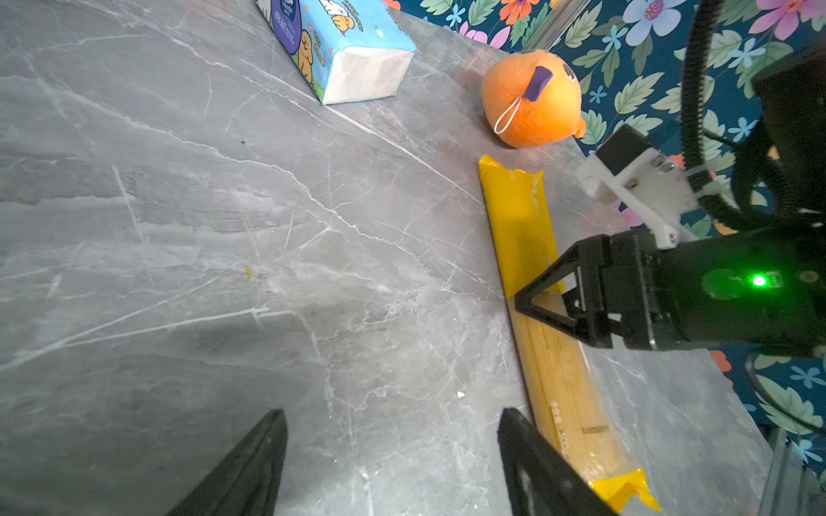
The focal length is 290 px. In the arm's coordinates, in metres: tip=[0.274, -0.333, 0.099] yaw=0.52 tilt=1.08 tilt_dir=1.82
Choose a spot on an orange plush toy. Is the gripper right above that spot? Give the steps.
Orange plush toy: at (531, 95)
Where the gripper would land: (323, 439)
Offset right in the image ≈ 0.167 m
Offset up in the image ≈ 0.297 m
Image right, in the arm's axes = (cos(yaw), sin(yaw)) = (cos(0.52), sin(0.52)) = (0.868, 0.497)
Image up, in the arm's axes = (-sin(yaw), cos(yaw)) = (-0.497, 0.868)
Move = offset right * image right + offset up * image up = 0.167 * (0.868, 0.497) + 0.297 * (-0.497, 0.868) = (-0.003, 0.341) m
Target = tip + move = (0.274, -0.333) + (-0.003, 0.341) = (0.271, 0.008) m
Length of the move = sqrt((-0.003)^2 + 0.341^2) = 0.341 m
Lined up (within 0.02 m)? 0.341 >= 0.02, so no
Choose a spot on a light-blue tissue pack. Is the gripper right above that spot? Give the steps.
Light-blue tissue pack: at (345, 40)
Where the gripper would land: (323, 439)
Offset right in the image ≈ -0.031 m, ignoring height (the point only appears right of the landing spot because of the viewpoint)
Offset up in the image ≈ 0.256 m
Image right, in the arm's axes = (cos(yaw), sin(yaw)) = (cos(0.52), sin(0.52)) = (0.868, 0.497)
Image up, in the arm's axes = (-sin(yaw), cos(yaw)) = (-0.497, 0.868)
Move = offset right * image right + offset up * image up = -0.031 * (0.868, 0.497) + 0.256 * (-0.497, 0.868) = (-0.154, 0.207) m
Target = tip + move = (0.274, -0.333) + (-0.154, 0.207) = (0.120, -0.126) m
Length of the move = sqrt((-0.154)^2 + 0.207^2) = 0.258 m
Lined up (within 0.02 m)? 0.258 >= 0.02, so no
